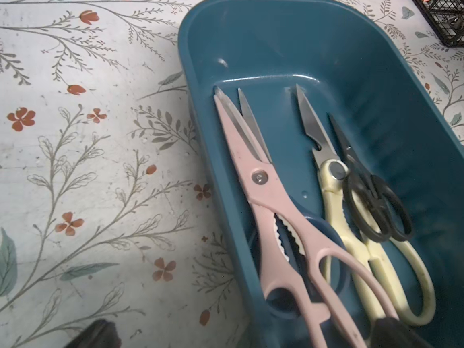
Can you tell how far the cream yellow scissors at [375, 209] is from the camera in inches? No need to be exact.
roughly 8 inches
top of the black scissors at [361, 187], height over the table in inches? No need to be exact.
roughly 1 inch
